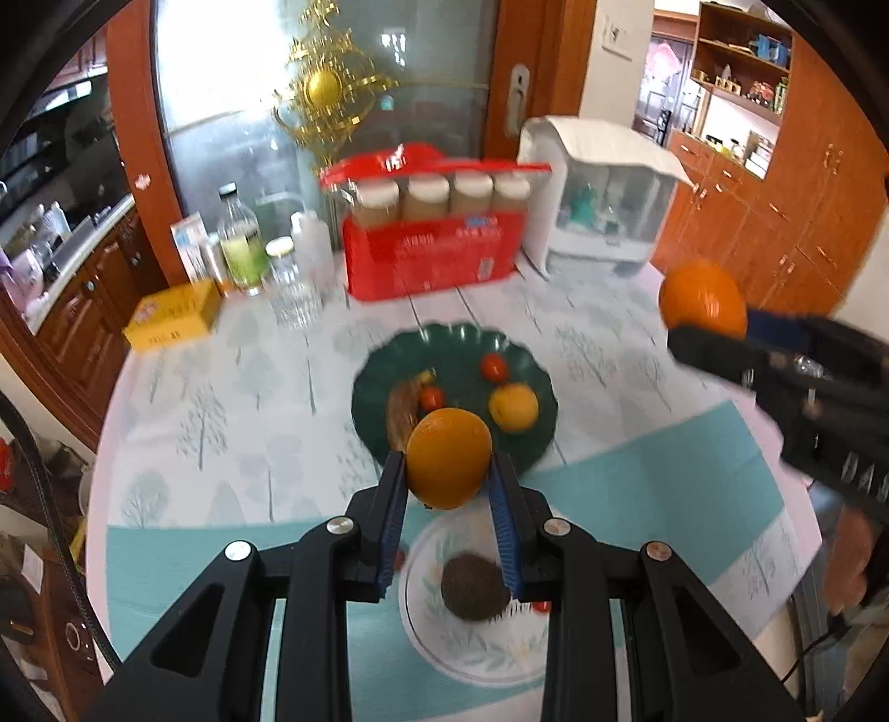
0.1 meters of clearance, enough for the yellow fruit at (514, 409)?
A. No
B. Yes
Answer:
B. Yes
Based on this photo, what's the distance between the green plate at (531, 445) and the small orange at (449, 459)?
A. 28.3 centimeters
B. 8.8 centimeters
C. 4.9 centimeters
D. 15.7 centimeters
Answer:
A. 28.3 centimeters
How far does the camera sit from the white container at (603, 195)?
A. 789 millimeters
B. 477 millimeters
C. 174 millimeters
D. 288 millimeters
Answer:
B. 477 millimeters
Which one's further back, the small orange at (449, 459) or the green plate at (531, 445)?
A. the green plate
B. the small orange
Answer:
A. the green plate
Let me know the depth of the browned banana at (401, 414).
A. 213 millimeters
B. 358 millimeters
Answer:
B. 358 millimeters
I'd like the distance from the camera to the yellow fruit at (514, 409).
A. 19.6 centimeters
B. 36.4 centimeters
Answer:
B. 36.4 centimeters
